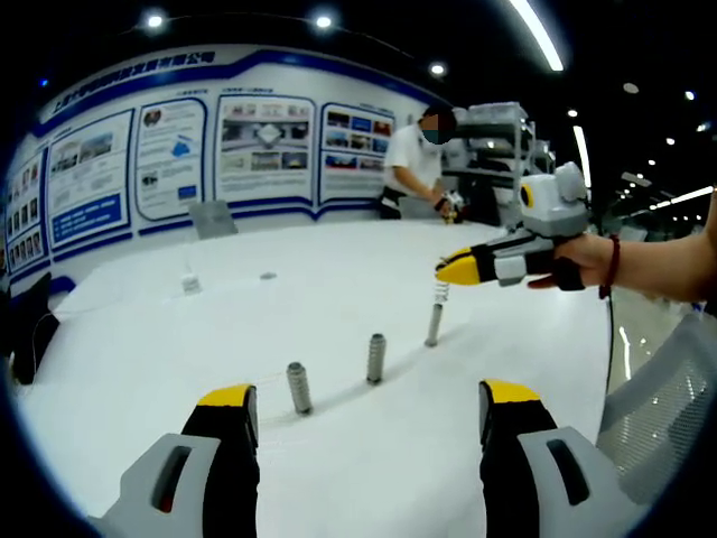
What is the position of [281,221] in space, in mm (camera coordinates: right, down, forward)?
(-790, -517, 2169)

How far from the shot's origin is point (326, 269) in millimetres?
550

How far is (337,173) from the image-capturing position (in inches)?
90.73

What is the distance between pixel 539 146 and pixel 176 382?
3953 millimetres

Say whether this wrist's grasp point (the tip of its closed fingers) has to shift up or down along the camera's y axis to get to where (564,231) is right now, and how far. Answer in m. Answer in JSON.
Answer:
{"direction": "up", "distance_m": 0.101}

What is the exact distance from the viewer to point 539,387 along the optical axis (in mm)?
197

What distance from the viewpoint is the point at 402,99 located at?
2.396 m

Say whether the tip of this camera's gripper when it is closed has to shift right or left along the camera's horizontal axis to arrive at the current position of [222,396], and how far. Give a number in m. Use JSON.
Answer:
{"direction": "left", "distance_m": 0.069}

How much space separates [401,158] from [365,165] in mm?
1215

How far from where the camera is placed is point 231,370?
224 millimetres

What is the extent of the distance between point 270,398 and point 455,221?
1548 millimetres

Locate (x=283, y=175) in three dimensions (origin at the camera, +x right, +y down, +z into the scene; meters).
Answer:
(-0.743, -0.930, 2.003)

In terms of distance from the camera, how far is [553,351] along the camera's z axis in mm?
252

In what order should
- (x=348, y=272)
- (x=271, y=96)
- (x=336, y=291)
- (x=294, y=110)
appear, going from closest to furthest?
(x=336, y=291) < (x=348, y=272) < (x=271, y=96) < (x=294, y=110)

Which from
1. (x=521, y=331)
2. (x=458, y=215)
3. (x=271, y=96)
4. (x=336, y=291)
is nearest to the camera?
(x=521, y=331)

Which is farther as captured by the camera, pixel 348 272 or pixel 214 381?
pixel 348 272

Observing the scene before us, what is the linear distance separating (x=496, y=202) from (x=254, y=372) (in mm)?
2461

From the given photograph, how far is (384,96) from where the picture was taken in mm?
2253

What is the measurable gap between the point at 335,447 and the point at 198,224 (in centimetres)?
134.1

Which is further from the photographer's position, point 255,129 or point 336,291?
point 255,129

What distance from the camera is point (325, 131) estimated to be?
2.057 meters

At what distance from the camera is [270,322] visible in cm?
32.6

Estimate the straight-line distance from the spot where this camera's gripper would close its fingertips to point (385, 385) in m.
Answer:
0.125

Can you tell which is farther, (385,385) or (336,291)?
(336,291)

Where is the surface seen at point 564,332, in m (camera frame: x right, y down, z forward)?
(0.348, 0.100, 0.293)

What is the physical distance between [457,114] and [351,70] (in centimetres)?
129.7

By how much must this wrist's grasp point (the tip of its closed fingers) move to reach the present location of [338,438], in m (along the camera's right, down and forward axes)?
(-0.024, 0.078, 0.047)
